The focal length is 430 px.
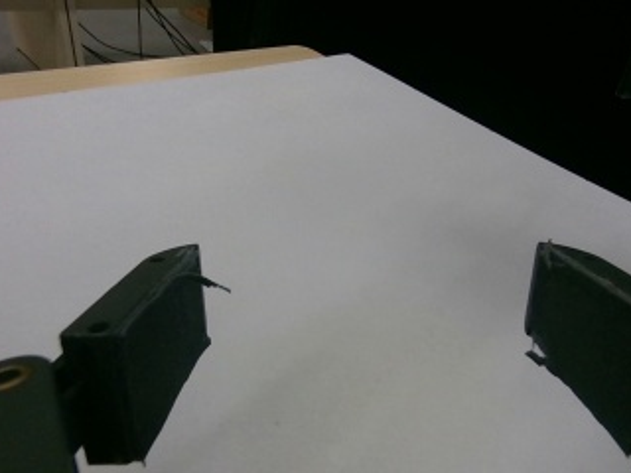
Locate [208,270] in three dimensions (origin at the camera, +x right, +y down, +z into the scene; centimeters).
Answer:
(-6.8, 2.2, 27.4)

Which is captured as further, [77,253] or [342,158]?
[342,158]

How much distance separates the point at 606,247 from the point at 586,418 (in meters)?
0.209

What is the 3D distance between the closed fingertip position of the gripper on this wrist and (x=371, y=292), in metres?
0.178

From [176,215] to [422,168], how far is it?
24.9cm

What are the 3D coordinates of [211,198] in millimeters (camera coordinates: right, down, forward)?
(-78, -29, 328)

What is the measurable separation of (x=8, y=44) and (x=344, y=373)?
2.481 m

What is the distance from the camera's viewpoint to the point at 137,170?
33.6 cm

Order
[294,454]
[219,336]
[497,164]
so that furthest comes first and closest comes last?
[497,164]
[219,336]
[294,454]

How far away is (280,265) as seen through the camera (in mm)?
290

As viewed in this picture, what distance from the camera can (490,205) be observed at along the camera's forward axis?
0.403 meters

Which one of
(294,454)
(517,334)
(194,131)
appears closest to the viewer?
(294,454)

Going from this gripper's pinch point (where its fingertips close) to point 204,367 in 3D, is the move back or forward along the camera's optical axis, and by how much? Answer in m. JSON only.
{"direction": "forward", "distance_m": 0.110}

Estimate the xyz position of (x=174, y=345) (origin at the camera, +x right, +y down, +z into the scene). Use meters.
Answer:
(-0.023, 0.018, 0.070)

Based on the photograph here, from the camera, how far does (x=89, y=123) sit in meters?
0.373

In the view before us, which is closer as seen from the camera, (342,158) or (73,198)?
(73,198)

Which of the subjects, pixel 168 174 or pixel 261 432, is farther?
pixel 168 174

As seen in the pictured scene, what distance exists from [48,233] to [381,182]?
0.866 ft

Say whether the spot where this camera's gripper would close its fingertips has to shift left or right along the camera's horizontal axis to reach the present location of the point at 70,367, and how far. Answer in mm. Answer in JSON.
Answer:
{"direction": "left", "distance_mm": 45}

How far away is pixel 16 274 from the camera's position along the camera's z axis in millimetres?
244

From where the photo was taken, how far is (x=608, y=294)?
0.072m

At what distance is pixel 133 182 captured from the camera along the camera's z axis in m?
0.324

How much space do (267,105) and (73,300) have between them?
301 mm

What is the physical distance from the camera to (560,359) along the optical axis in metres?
0.084

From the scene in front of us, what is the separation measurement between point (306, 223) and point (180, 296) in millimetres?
258

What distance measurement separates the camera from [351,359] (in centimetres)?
24.4

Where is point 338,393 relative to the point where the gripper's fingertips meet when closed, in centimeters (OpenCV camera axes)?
(-0.2, 7.6, 11.4)
